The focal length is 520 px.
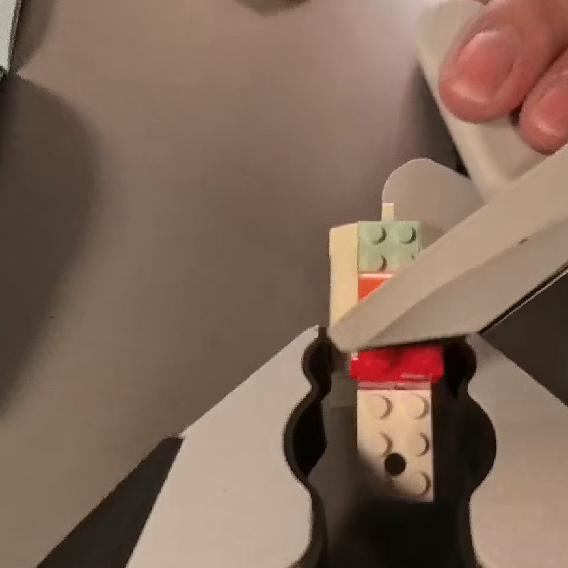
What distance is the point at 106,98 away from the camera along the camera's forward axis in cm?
20.4

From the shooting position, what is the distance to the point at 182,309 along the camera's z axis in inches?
6.54

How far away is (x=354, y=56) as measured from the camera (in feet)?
0.850

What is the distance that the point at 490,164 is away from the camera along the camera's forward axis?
0.098 metres

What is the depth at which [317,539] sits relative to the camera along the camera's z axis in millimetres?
70
